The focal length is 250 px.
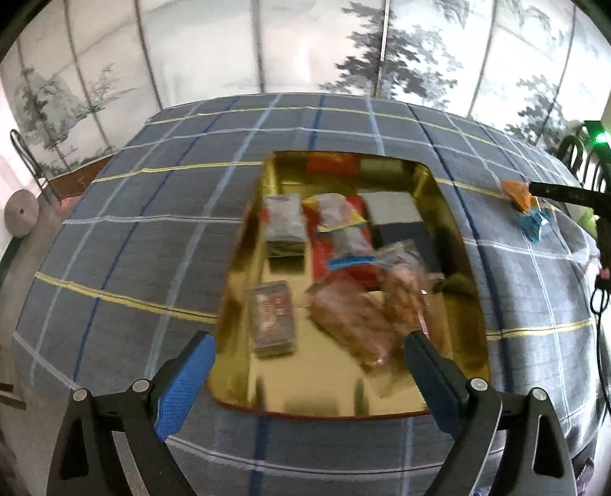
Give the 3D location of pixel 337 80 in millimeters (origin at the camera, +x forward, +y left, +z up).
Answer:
(854, -127, 702)

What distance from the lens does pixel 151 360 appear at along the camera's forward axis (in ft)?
0.542

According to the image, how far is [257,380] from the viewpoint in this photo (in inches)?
6.30

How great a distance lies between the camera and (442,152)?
1.170ft

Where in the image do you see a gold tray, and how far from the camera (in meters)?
[248, 377], 0.161 meters

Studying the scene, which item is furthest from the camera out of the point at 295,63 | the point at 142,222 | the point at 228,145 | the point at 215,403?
the point at 295,63

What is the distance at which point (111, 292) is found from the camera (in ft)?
0.668

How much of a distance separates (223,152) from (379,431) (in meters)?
0.393

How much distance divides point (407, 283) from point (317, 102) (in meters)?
0.472

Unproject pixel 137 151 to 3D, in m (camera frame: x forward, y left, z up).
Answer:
(0.394, 0.342, 0.205)

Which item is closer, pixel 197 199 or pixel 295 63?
pixel 197 199

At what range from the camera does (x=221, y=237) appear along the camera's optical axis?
9.60 inches

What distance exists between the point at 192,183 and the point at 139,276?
147 millimetres

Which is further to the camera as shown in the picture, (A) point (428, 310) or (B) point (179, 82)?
(B) point (179, 82)

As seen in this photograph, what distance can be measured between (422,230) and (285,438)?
215 millimetres

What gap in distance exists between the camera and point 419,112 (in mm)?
472

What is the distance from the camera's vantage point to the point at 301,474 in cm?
11.5

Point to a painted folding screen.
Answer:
(311, 43)

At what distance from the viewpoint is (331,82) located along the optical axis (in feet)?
2.849

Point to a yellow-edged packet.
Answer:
[338, 210]
